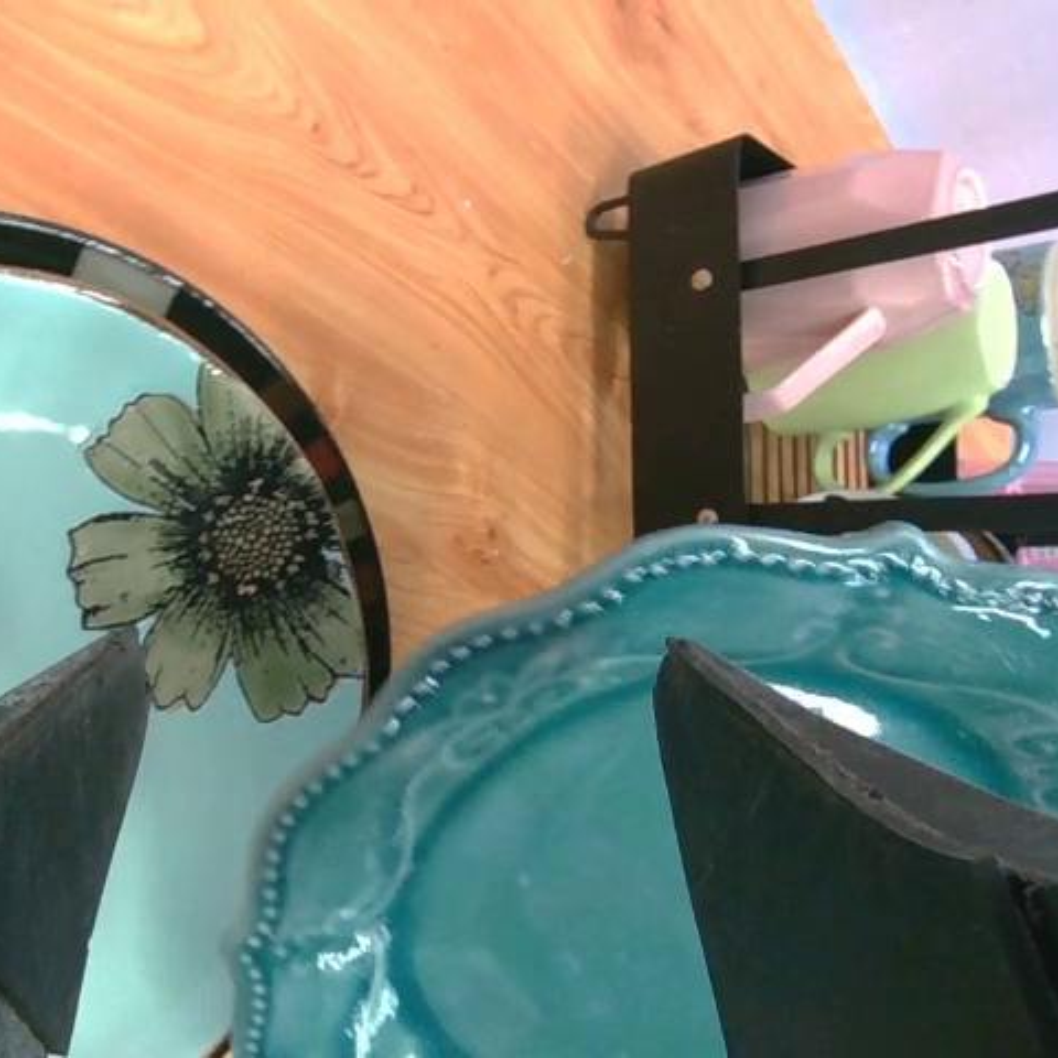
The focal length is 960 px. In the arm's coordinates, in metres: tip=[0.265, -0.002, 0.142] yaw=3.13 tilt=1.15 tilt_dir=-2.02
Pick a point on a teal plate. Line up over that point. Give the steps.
Teal plate: pixel (466, 926)
Spot straight below the gripper: (44, 633)
Error right in the picture ≈ 0.050 m
Error up in the picture ≈ -0.060 m
Picture right, in the arm's axes = (cos(yaw), sin(yaw)) = (cos(3.13), sin(3.13)) = (-1.000, 0.012)
Picture up, in the arm's axes = (-sin(yaw), cos(yaw)) = (-0.012, -1.000)
Move = error right · picture right + error up · picture up = 0.050 · (-1.000, 0.012) + (-0.060) · (-0.012, -1.000) = (-0.049, 0.061) m
Goal = tip + move = (0.265, -0.002) + (-0.049, 0.061) = (0.216, 0.059) m
Length of the move = √((-0.049)² + 0.061²) = 0.078 m
Lined up already (within 0.02 m)? 0.078 ≥ 0.02, so no
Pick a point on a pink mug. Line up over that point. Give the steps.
Pink mug: pixel (823, 318)
Spot straight below the gripper: (44, 633)
Error right in the picture ≈ 0.262 m
Error up in the picture ≈ 0.123 m
Picture right, in the arm's axes = (cos(yaw), sin(yaw)) = (cos(3.13), sin(3.13)) = (-1.000, 0.012)
Picture up, in the arm's axes = (-sin(yaw), cos(yaw)) = (-0.012, -1.000)
Move = error right · picture right + error up · picture up = 0.262 · (-1.000, 0.012) + 0.123 · (-0.012, -1.000) = (-0.263, -0.120) m
Goal = tip + move = (0.265, -0.002) + (-0.263, -0.120) = (0.002, -0.122) m
Length of the move = √((-0.263)² + (-0.120)²) = 0.289 m
Lined up already (within 0.02 m)? 0.289 ≥ 0.02, so no
